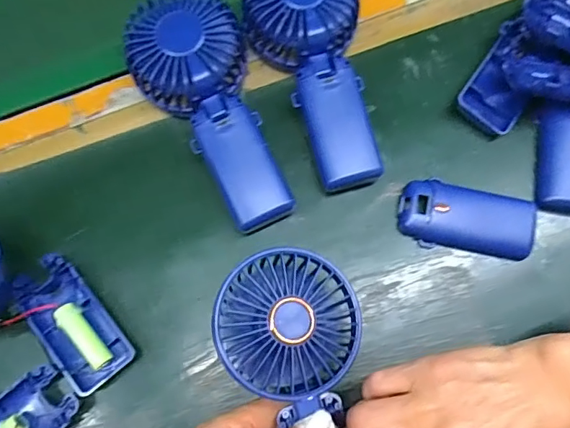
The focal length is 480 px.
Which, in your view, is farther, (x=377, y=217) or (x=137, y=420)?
(x=377, y=217)

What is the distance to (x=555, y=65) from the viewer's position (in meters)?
0.369

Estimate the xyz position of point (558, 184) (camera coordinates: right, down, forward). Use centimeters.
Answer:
(19.7, -2.1, 35.0)

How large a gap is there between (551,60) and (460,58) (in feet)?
0.218

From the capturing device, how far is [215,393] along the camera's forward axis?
1.067 feet

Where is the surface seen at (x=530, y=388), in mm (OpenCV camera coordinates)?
(125, 89, 242)

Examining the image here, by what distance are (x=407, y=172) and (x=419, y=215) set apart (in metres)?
0.038

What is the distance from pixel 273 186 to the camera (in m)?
0.335

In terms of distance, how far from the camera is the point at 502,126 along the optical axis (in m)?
0.360

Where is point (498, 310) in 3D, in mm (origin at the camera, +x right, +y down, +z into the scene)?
(148, 67, 332)

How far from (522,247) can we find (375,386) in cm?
15.3

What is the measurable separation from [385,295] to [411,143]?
11.6 centimetres

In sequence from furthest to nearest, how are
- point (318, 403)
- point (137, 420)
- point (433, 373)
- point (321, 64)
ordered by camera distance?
1. point (321, 64)
2. point (137, 420)
3. point (318, 403)
4. point (433, 373)

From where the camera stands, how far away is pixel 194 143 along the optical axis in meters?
0.344

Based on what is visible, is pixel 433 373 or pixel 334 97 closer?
pixel 433 373

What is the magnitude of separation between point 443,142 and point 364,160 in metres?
0.071

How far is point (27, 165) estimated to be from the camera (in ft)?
1.194

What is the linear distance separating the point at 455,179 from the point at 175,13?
0.231 m

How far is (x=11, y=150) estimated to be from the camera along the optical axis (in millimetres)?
368

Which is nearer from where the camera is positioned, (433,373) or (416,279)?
(433,373)

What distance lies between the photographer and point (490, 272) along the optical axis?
339 mm

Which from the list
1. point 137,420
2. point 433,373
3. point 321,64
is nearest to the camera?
point 433,373

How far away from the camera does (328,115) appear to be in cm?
34.2
